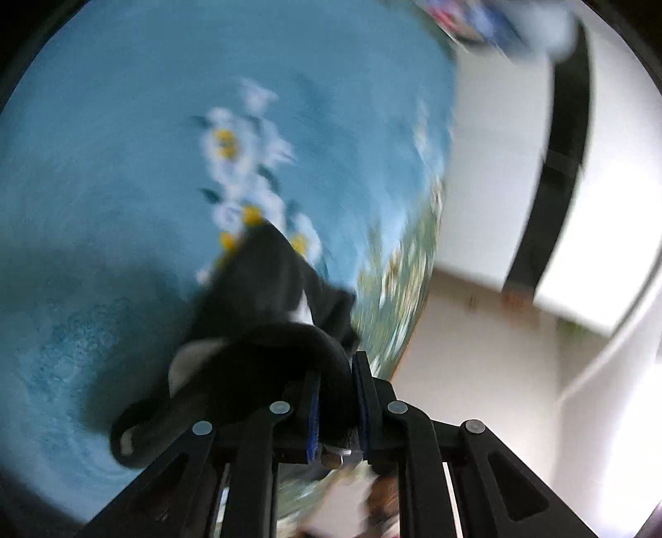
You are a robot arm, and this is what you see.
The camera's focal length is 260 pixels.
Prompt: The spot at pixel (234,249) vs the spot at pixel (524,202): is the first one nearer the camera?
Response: yes

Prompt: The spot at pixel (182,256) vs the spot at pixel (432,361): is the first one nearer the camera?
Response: yes

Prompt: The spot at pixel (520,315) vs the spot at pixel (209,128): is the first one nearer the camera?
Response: no

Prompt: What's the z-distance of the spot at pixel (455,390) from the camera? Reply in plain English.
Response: The estimated depth of the spot at pixel (455,390) from the camera is 173.7 centimetres.

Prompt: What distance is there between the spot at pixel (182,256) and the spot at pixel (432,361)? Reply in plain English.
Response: The estimated distance from the spot at pixel (432,361) to the spot at pixel (182,256) is 212.1 centimetres.

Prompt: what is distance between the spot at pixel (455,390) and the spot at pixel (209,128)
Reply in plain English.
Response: The distance separating the spot at pixel (455,390) and the spot at pixel (209,128) is roughly 213.2 centimetres.

